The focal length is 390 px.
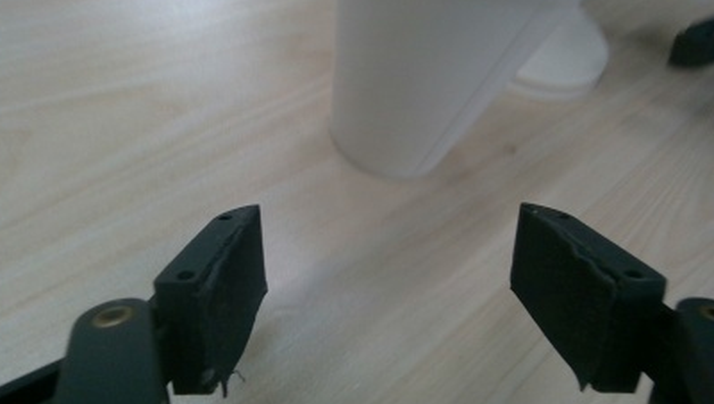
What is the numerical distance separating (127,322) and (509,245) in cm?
13.9

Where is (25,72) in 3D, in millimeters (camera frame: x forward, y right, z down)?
(154, -134, -52)

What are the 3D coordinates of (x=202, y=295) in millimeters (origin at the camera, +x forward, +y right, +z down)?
(66, -26, 16)

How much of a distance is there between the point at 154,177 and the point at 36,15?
0.104 meters

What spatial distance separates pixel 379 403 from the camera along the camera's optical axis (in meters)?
0.119

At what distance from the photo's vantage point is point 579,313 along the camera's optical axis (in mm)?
75

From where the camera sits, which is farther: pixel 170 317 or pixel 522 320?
pixel 522 320

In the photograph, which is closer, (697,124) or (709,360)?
(709,360)

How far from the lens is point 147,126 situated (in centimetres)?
15.3

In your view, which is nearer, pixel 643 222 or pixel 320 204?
pixel 320 204

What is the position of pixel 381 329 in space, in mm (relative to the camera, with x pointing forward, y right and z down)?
(131, 8, 43)

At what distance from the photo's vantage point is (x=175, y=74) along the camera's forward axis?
0.168m

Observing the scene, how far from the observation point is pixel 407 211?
15.6 cm

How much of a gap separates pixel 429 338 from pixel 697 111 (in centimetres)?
22.8

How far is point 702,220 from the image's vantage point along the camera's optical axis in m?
0.188

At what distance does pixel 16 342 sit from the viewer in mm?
108

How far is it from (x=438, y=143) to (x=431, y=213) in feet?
0.099

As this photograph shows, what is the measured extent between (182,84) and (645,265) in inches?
6.73

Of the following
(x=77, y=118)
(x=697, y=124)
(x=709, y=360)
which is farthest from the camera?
(x=697, y=124)

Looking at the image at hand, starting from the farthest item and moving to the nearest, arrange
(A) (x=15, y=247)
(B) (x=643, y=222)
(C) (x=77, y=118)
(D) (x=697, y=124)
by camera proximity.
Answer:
(D) (x=697, y=124), (B) (x=643, y=222), (C) (x=77, y=118), (A) (x=15, y=247)

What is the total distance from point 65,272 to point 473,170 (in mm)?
158

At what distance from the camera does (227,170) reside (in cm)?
14.9

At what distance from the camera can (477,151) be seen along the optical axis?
0.593ft
